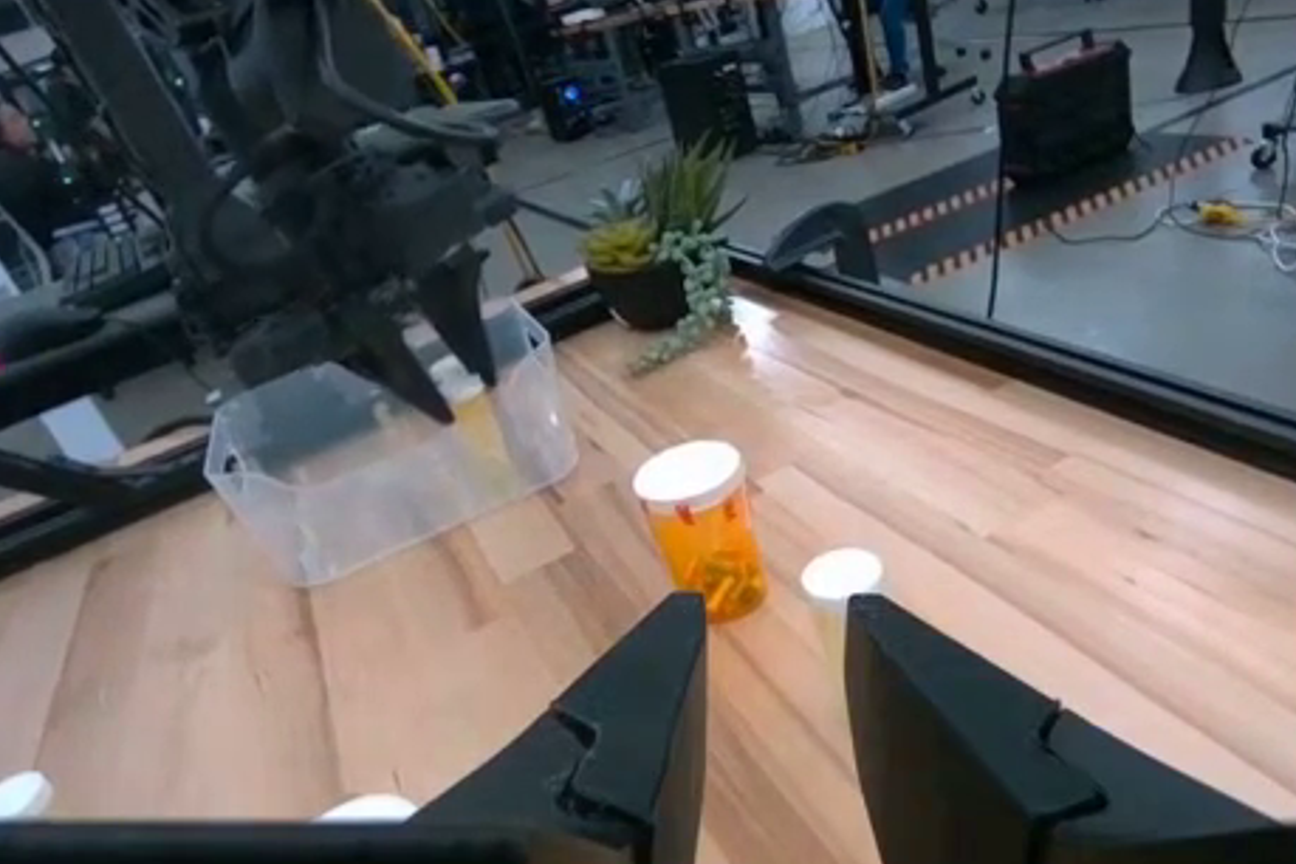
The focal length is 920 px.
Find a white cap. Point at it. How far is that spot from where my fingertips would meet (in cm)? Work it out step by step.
Where the fingertips would meet: at (790, 629), depth ≈ 10.9 cm
White cap: at (690, 475), depth ≈ 37.7 cm
Forward = object depth - fingertip depth = 37.7 - 10.9 = 26.8 cm
Right of the fingertips ≈ -1.5 cm
Down from the fingertips ≈ -1.8 cm
Total distance = √(forward² + right² + down²) = √(26.8² + (-1.5)² + (-1.8)²) = 26.9 cm
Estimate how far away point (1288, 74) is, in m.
3.61
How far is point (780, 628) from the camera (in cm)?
38.4
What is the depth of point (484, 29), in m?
4.33
